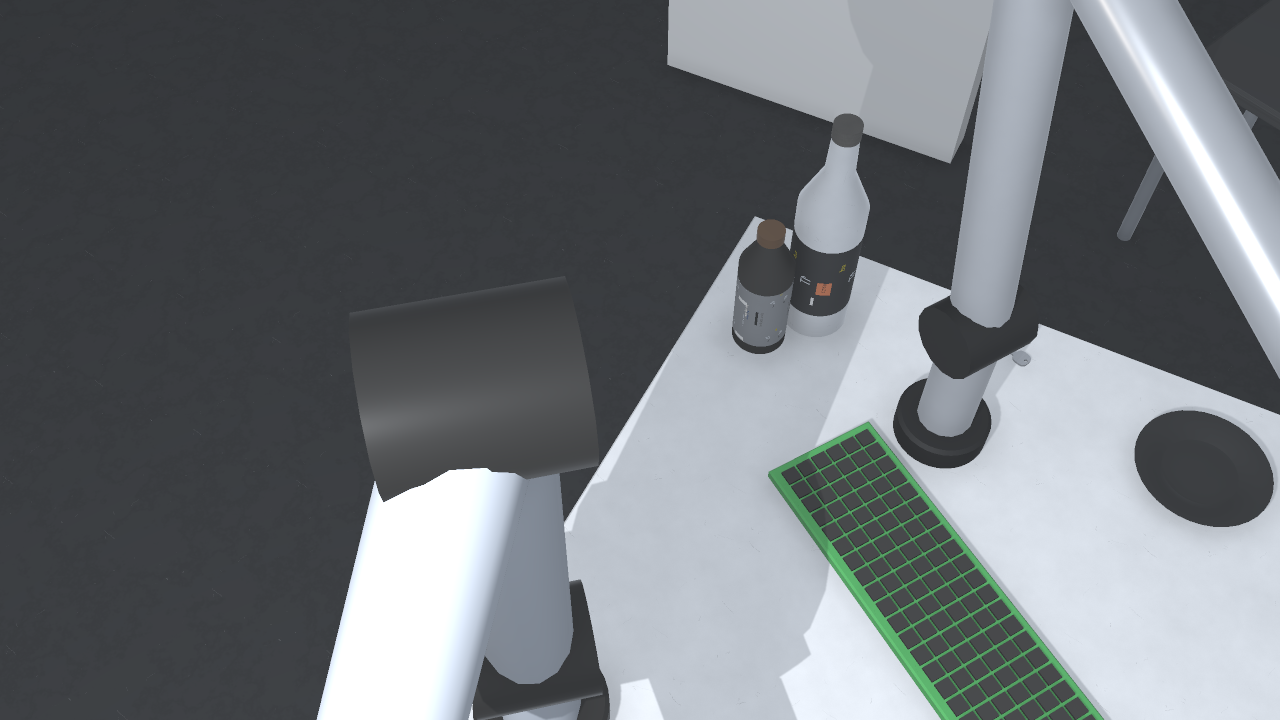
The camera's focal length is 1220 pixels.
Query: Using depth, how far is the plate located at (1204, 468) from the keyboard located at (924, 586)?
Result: ~1.2 feet
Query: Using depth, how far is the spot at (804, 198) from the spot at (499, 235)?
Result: ~4.4 feet
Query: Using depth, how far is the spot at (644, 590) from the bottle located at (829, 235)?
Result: ~1.4 feet
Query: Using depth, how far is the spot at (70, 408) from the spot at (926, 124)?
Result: ~5.9 feet
